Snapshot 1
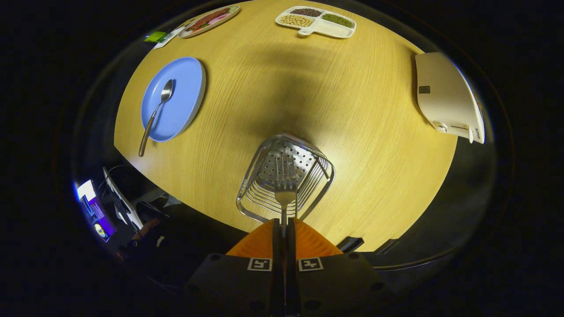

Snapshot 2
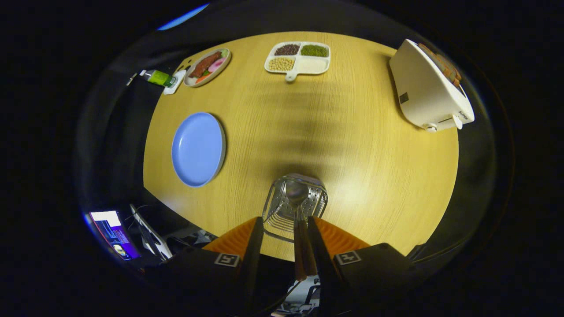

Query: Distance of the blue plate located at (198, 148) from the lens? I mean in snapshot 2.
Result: 32.8cm, roughly.
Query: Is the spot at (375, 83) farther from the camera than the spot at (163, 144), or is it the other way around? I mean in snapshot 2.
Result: My answer is the spot at (163, 144).
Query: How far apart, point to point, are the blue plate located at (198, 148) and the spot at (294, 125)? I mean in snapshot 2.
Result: 25.5cm
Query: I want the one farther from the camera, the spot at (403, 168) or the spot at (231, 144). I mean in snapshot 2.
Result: The spot at (231, 144) is more distant.
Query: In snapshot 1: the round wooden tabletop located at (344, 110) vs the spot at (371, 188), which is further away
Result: The spot at (371, 188) is farther.
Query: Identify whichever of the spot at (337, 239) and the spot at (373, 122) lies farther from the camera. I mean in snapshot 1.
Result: My answer is the spot at (337, 239).
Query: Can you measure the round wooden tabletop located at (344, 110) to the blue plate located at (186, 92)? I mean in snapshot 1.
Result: roughly 29.0cm
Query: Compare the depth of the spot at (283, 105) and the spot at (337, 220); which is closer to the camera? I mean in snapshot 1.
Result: That's the spot at (283, 105).
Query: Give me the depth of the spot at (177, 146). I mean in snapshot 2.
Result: Looks like 33.4cm.
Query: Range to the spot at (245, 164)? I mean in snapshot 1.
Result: 23.1cm from the camera.
